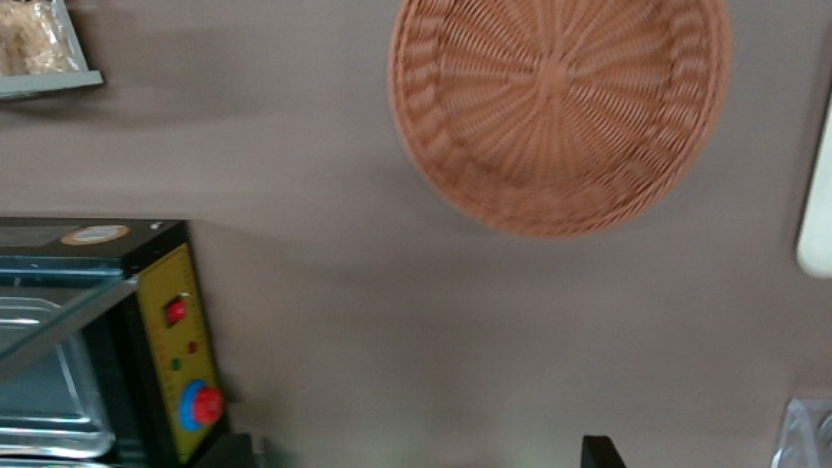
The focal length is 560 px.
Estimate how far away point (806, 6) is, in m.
0.50
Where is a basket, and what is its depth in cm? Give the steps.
Position in the image: (560, 68)
Endpoints: (390, 75), (728, 75)
Apparent span = 728 - 390 = 338 px
Real span ≈ 28.9 cm
Depth = focal length × real span / apparent span = 560 × 28.9 / 338 = 47.9 cm
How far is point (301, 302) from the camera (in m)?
0.65
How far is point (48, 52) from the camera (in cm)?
51.8
